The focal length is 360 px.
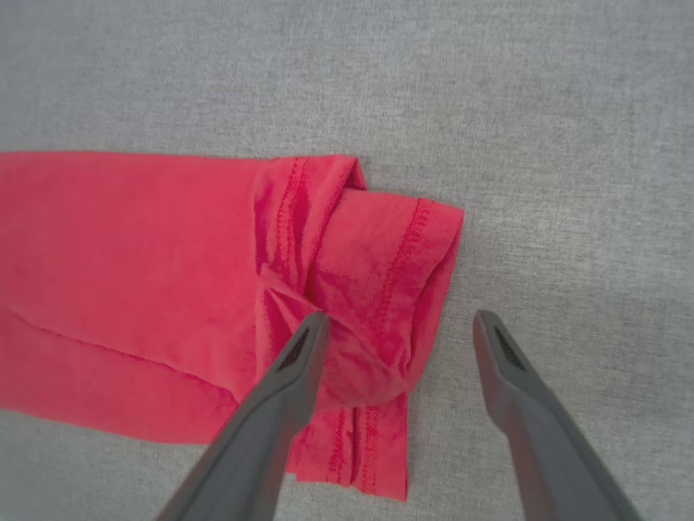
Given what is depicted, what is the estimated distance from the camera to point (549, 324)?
12.8 centimetres

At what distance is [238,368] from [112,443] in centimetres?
10.2

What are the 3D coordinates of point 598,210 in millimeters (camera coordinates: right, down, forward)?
(96, -19, 126)

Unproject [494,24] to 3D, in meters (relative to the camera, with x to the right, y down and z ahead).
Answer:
(0.063, -0.102, 0.145)

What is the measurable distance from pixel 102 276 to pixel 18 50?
0.179 meters

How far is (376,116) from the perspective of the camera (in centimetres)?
15.5

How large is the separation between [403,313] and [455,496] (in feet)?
0.256

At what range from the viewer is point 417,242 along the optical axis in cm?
12.8

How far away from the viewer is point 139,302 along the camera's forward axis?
0.172 m

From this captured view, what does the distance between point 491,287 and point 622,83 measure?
0.098 m

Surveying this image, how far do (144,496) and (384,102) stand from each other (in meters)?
0.227

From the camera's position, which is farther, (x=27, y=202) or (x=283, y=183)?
(x=27, y=202)

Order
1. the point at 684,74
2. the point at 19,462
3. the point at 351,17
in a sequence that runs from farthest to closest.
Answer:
1. the point at 19,462
2. the point at 351,17
3. the point at 684,74

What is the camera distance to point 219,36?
18.5cm

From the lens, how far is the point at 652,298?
11.8 cm

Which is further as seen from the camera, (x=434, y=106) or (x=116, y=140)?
(x=116, y=140)

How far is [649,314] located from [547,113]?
0.087 metres

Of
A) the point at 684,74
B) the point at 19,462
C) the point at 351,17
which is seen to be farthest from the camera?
the point at 19,462

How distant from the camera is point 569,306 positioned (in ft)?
0.413

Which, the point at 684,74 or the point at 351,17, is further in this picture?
the point at 351,17

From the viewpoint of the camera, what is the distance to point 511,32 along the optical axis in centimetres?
14.3

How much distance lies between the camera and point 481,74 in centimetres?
14.4

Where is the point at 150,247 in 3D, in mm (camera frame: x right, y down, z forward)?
(-88, -6, 171)
